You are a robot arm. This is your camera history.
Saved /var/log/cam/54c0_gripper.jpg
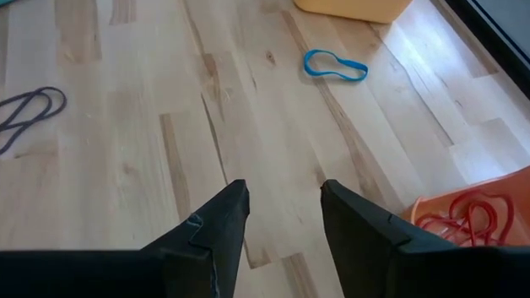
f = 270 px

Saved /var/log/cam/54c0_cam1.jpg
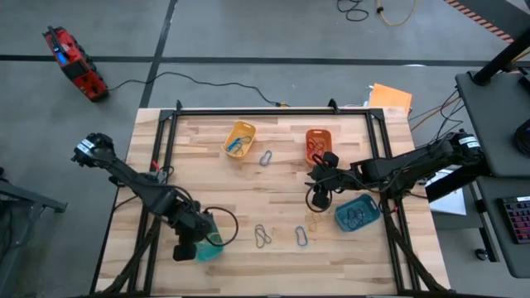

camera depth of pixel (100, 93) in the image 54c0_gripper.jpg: 26 cm
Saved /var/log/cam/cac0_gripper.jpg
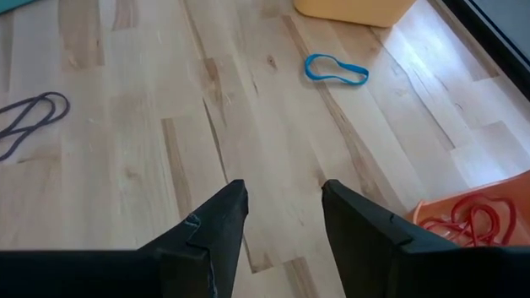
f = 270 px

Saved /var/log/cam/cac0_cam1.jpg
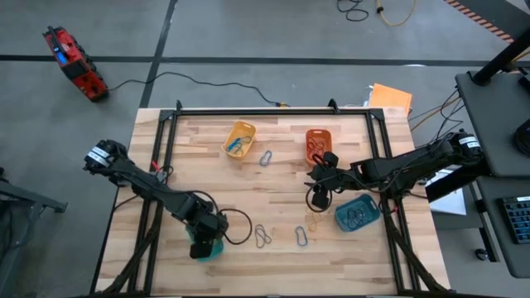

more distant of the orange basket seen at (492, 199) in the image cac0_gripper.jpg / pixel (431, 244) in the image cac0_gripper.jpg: the orange basket seen at (492, 199) in the image cac0_gripper.jpg
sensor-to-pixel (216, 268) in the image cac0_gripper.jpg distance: 6 cm
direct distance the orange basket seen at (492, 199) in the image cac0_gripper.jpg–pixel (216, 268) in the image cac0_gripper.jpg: 26 cm
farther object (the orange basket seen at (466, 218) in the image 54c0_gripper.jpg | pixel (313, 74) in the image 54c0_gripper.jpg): pixel (313, 74) in the image 54c0_gripper.jpg
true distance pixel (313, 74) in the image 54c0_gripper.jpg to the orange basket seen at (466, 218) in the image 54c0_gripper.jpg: 19 cm
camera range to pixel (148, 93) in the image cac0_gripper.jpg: 27 cm
